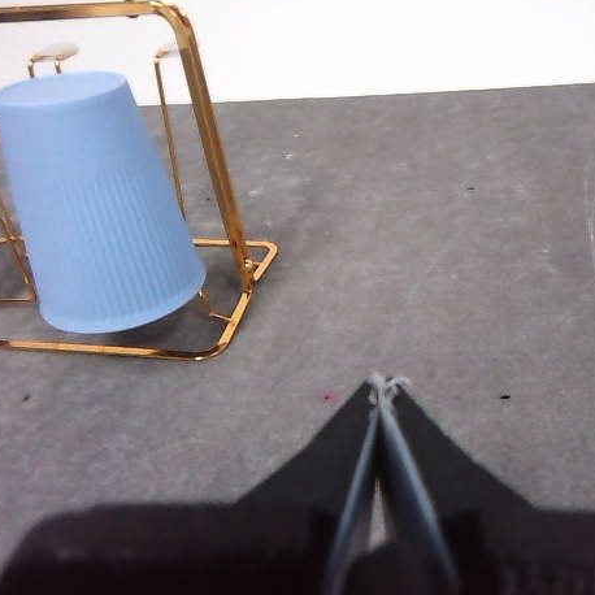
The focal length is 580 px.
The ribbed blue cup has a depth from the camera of 27 centimeters.
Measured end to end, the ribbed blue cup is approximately 12 centimeters.
